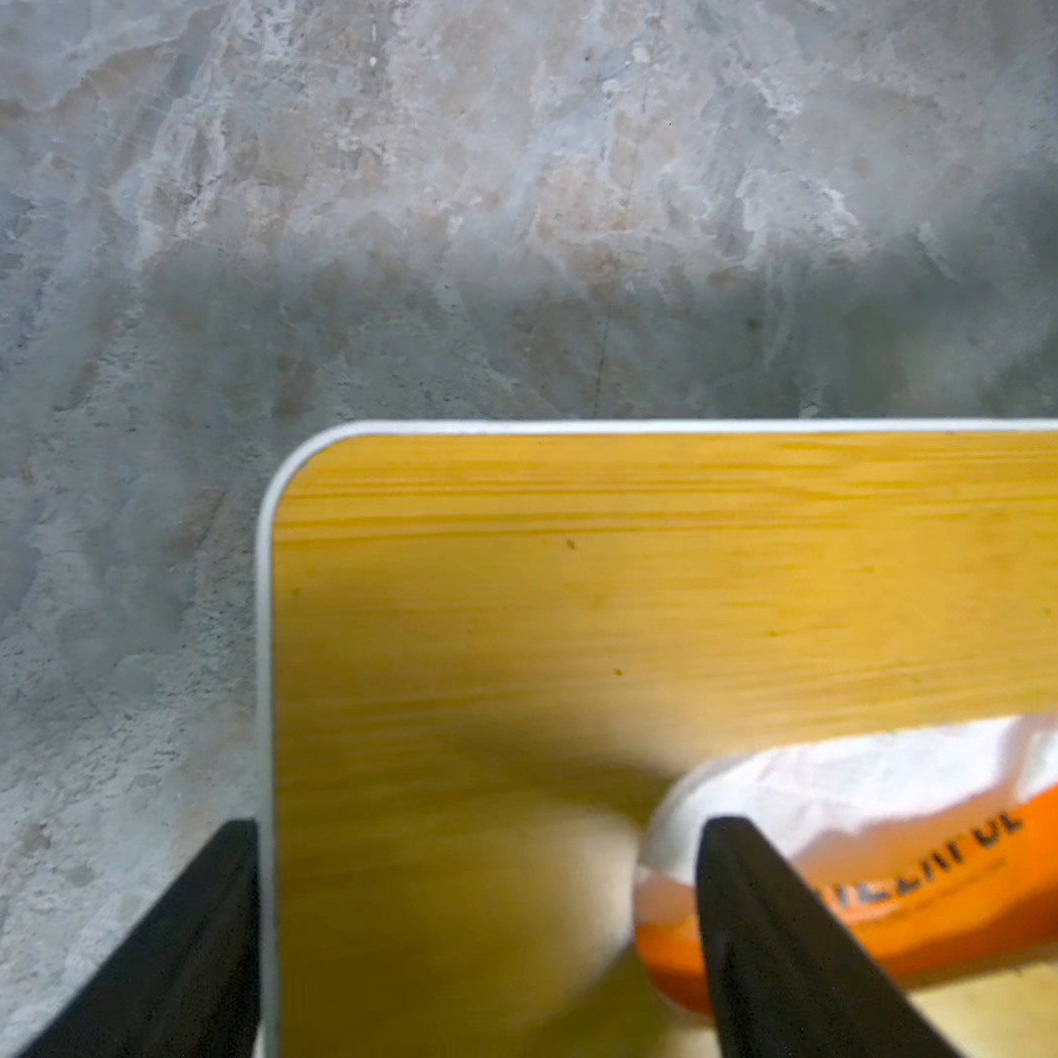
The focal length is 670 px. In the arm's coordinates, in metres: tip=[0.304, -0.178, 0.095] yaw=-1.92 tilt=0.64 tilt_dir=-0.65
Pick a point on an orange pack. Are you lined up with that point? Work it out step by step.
Orange pack: pixel (1044, 871)
Spot straight below the gripper: (487, 851)
Offset right in the picture: about 0.098 m
Offset up in the picture: about -0.011 m
Picture right, in the arm's axes = (cos(yaw), sin(yaw)) = (cos(-1.92), sin(-1.92)) = (-0.342, -0.940)
Picture up, in the arm's axes = (-sin(yaw), cos(yaw)) = (0.940, -0.342)
Move = offset right * picture right + offset up * picture up = 0.098 * (-0.342, -0.940) + (-0.011) * (0.940, -0.342) = (-0.044, -0.088) m
New position = tip + move = (0.304, -0.178) + (-0.044, -0.088) = (0.260, -0.266) m
Distance to move = sqrt((-0.044)^2 + (-0.088)^2) = 0.098 m
Lined up (within 0.02 m)? 0.098 >= 0.02, so no
